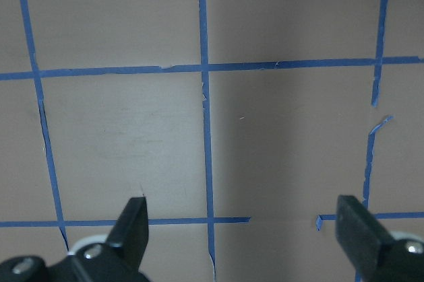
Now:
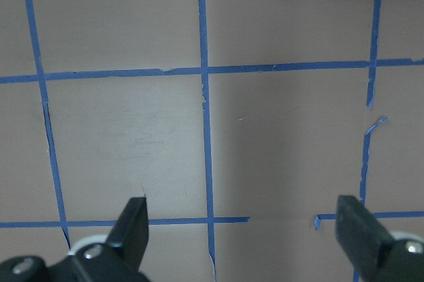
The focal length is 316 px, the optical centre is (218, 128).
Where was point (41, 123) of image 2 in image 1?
[37, 121]
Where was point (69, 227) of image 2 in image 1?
[66, 227]
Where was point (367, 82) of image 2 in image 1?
[372, 80]
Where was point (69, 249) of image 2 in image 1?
[68, 249]
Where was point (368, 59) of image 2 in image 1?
[374, 57]
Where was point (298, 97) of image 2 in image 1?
[301, 95]
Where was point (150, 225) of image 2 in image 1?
[150, 225]
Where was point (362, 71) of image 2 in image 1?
[367, 68]
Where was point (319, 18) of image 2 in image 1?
[324, 14]
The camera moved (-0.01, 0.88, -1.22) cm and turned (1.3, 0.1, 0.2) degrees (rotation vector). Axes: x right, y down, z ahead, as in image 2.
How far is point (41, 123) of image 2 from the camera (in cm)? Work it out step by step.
In image 1: (37, 121)
Lens distortion: small
With the camera's turn undone = (37, 121) rotated by (-1.3, -0.1, -0.2) degrees = (36, 129)
Shift in y = 129 - 123 = 6 px, too small to triangulate
Depth by eye ≈ 47.2 cm
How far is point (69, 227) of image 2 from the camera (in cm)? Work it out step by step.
In image 1: (66, 227)
Lens distortion: small
With the camera's turn undone = (66, 227) rotated by (-1.3, -0.1, -0.2) degrees = (65, 236)
Shift in y = 236 - 227 = 9 px, too small to triangulate
Depth by eye ≈ 51.1 cm
